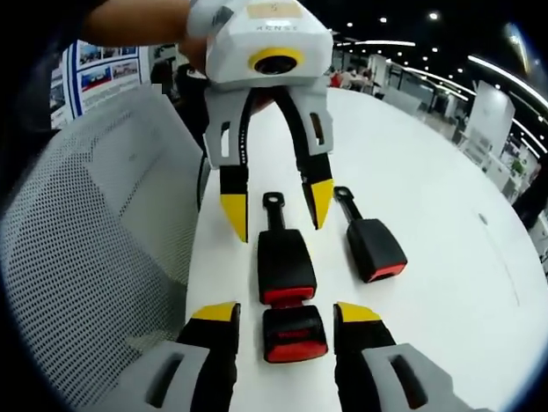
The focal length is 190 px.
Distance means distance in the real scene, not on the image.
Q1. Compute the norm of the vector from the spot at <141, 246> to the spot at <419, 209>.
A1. It comes to 410 mm.

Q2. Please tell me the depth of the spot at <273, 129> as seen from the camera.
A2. It's 472 mm away.

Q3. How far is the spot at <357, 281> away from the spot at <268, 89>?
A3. They're about 209 mm apart.

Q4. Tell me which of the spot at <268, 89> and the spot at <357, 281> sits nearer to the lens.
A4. The spot at <268, 89> is nearer.

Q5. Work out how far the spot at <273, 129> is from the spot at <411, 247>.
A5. I'd say 421 mm.

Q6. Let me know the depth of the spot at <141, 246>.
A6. The camera is 150 mm from the spot at <141, 246>.

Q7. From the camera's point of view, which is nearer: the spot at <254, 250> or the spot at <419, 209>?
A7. Going with the spot at <254, 250>.

